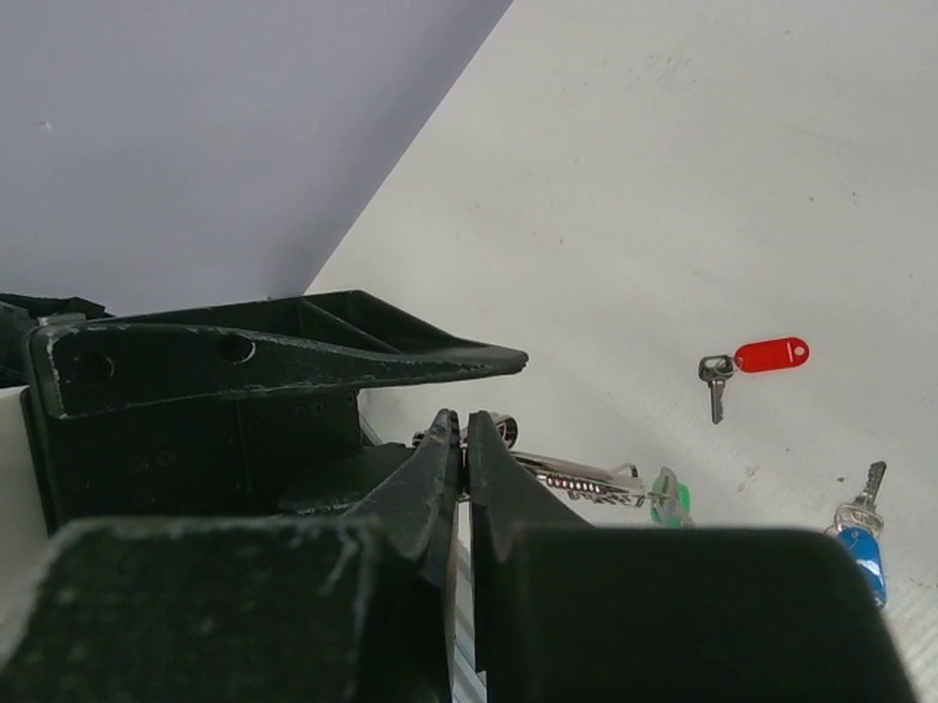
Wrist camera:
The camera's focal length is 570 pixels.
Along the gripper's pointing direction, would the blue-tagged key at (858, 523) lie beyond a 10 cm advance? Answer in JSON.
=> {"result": false}
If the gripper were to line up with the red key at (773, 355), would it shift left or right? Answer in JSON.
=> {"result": "right"}
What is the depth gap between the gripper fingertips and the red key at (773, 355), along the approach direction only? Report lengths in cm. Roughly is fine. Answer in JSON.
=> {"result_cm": 18}
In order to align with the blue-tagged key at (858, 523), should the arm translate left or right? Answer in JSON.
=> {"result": "right"}
